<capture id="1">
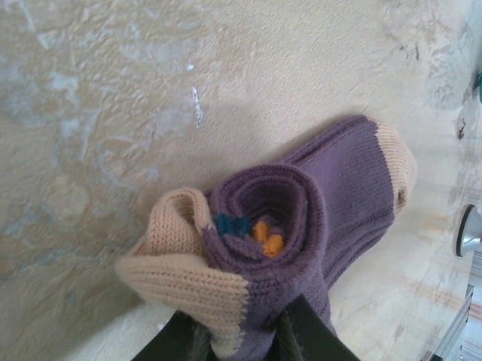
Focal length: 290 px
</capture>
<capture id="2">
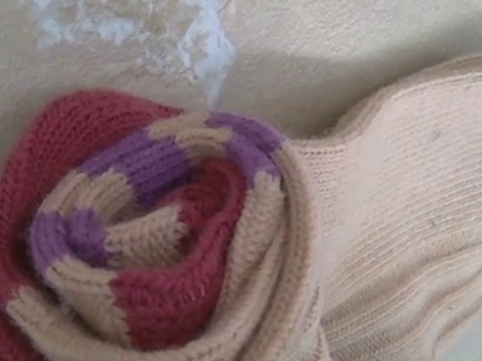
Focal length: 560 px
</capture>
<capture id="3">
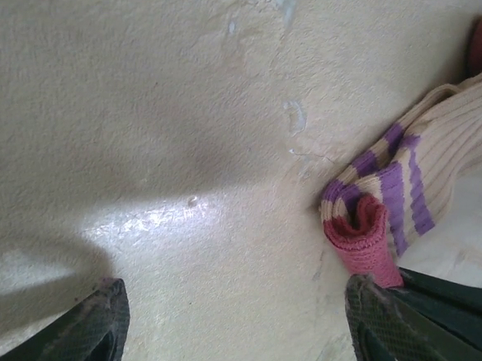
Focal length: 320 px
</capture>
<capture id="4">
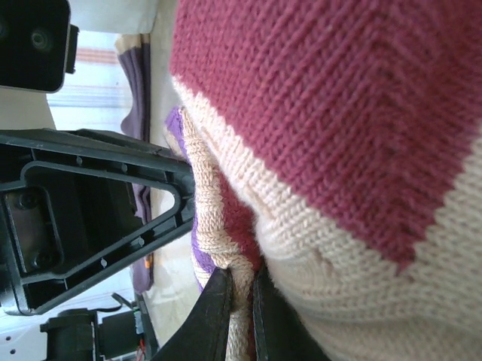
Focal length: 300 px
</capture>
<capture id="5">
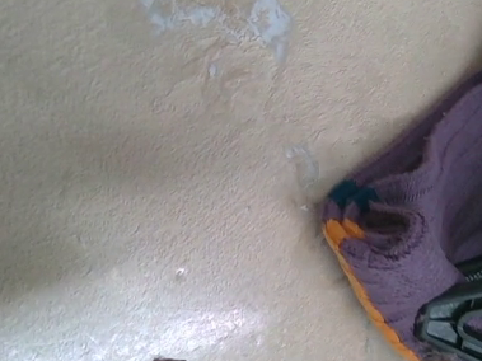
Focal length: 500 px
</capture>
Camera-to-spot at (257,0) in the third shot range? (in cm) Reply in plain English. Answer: The spot at (257,0) in the third shot lies at roughly 9.4 cm from the camera.
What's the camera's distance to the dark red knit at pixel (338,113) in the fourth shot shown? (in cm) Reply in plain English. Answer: In camera coordinates, the dark red knit at pixel (338,113) in the fourth shot shown has a depth of 5.5 cm.
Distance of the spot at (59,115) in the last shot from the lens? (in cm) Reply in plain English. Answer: Relative to the camera, the spot at (59,115) in the last shot sits at a depth of 11.4 cm.
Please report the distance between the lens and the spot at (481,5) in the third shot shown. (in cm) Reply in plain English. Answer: Seen from the camera, the spot at (481,5) in the third shot shown lies at a depth of 16.7 cm.
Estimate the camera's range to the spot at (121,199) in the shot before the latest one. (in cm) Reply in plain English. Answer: The estimated depth of the spot at (121,199) in the shot before the latest one from the camera is 13.1 cm.
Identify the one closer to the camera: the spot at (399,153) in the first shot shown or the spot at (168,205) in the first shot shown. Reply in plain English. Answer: From the camera's viewpoint, the closer of the spot at (399,153) in the first shot shown and the spot at (168,205) in the first shot shown is the spot at (168,205) in the first shot shown.
